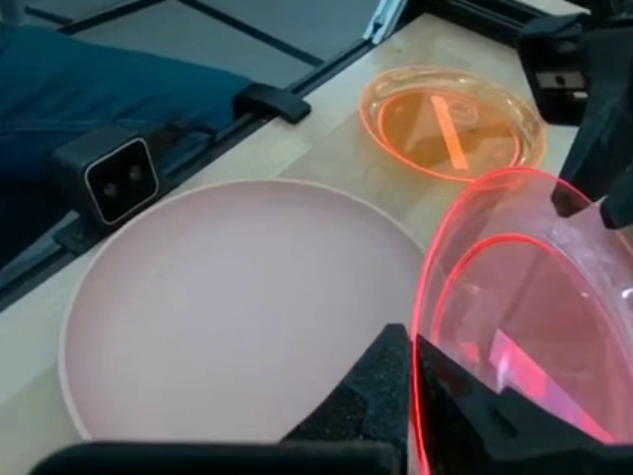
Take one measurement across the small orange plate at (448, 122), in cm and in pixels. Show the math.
Actual size ≈ 15.5 cm
Edge pixels: (363, 99), (544, 151)
Size in the image = √((544 - 363)² + (151 - 99)²) = 188 px
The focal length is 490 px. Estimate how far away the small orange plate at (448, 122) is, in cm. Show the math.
Depth = focal length · actual size / size in the image = 490 · 15.5 / 188 = 40.4 cm
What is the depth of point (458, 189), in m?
0.359
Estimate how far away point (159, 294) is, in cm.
26.3
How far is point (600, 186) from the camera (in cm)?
18.8
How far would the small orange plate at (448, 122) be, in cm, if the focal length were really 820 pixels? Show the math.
Depth = focal length · actual size / size in the image = 820 · 15.5 / 188 = 67.6 cm
